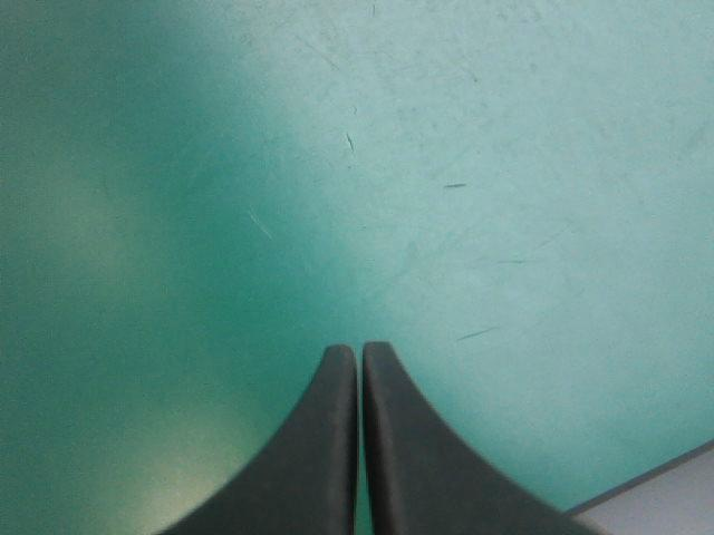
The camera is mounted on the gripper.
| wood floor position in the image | not in this picture |
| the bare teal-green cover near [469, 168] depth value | 22.8 cm |
